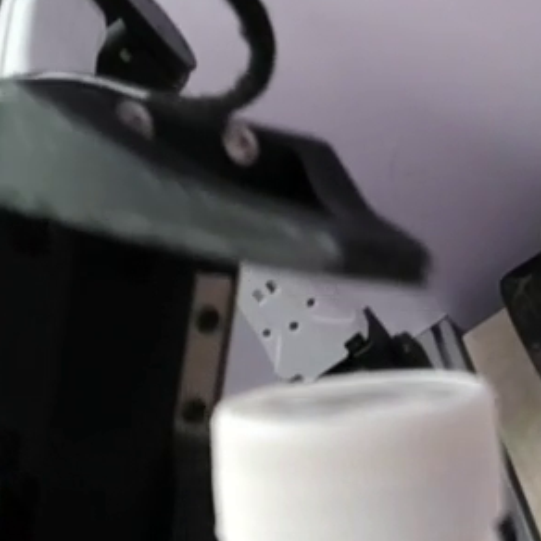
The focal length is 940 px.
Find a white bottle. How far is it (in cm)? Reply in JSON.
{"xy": [358, 480], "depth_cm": 7.3}
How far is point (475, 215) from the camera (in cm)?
85.3
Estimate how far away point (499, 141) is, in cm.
83.0
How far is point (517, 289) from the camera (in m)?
0.793
